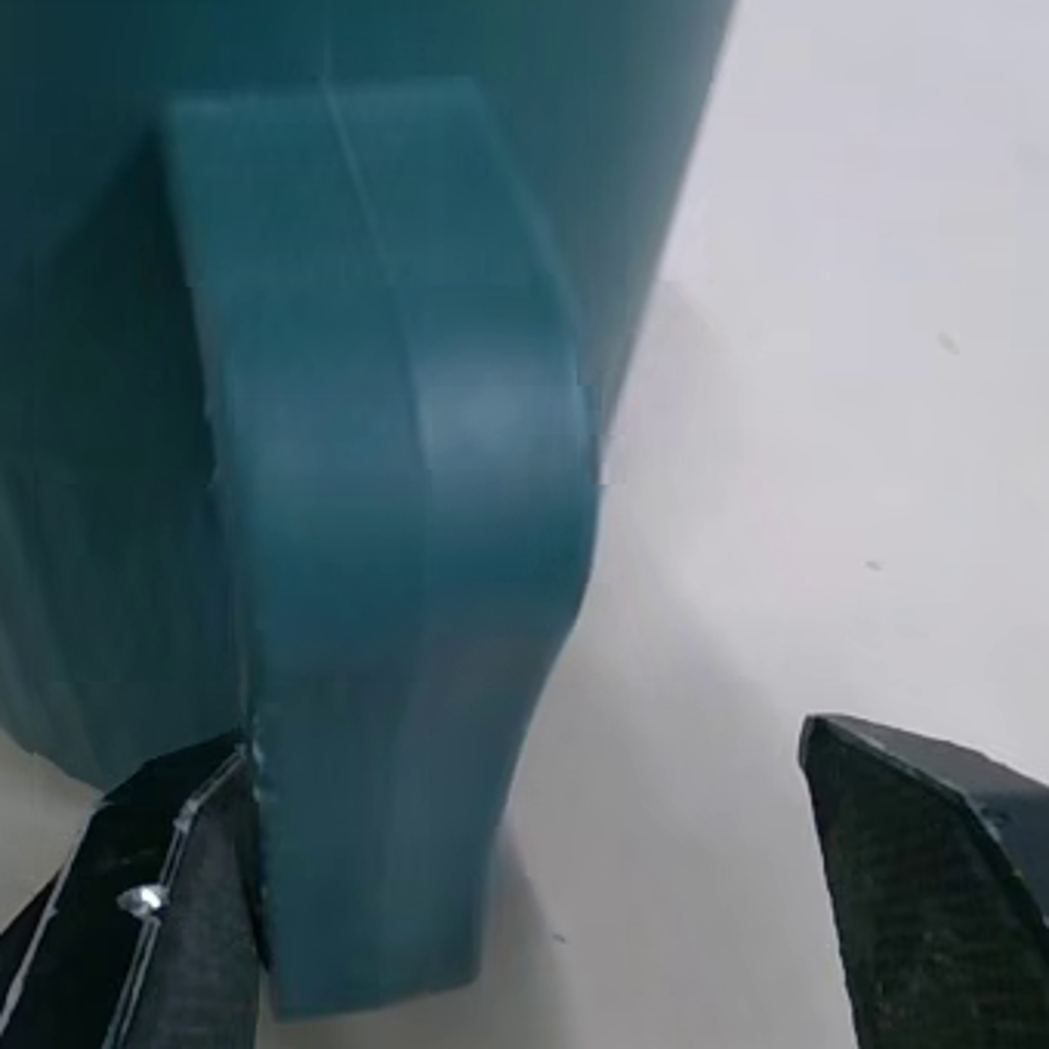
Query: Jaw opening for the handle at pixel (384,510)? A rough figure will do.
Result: 2 centimeters.
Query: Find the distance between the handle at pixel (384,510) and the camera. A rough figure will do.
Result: 6 centimeters.
